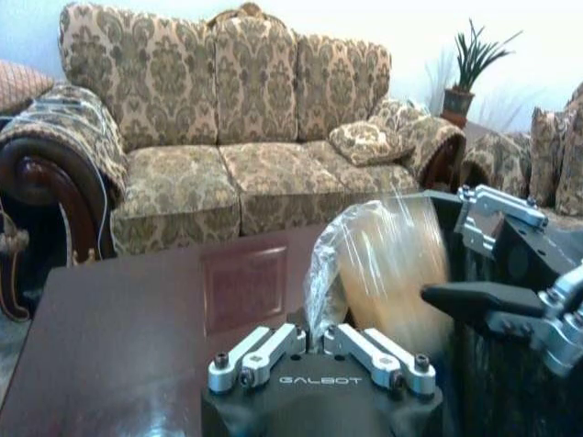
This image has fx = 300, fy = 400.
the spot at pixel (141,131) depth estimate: 5.3 feet
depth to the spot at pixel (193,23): 5.5 feet
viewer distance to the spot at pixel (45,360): 2.0 feet
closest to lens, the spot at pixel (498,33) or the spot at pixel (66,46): the spot at pixel (66,46)
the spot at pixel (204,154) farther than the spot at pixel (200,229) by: 1.1 feet
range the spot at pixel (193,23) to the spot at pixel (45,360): 4.9 feet
